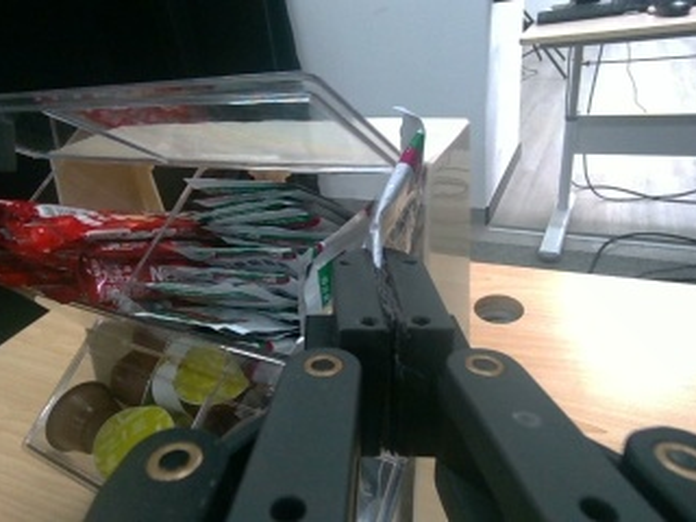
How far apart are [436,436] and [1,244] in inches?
10.17

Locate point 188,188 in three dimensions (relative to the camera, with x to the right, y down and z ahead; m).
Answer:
(-0.088, -0.040, 0.256)

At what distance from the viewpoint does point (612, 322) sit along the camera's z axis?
459 mm

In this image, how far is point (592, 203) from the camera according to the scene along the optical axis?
1993mm

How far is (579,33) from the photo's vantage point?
4.542 feet

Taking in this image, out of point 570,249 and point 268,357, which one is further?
point 570,249

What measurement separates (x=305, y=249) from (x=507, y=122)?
207.7cm

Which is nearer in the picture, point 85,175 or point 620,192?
point 85,175

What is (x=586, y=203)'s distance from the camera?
6.564 ft

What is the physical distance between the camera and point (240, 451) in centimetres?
6.2

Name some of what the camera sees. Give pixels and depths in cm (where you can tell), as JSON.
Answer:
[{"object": "sachet", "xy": [396, 190], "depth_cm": 13.2}, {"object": "box", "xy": [201, 107]}]

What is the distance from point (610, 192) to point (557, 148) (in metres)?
0.538

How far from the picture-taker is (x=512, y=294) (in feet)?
1.703

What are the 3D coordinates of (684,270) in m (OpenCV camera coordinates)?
(1.091, 0.032, 1.559)

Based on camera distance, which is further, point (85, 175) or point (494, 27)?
point (494, 27)

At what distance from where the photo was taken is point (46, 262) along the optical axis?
0.736ft

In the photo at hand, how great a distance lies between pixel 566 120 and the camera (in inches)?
68.20

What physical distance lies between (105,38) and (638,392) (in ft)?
4.651
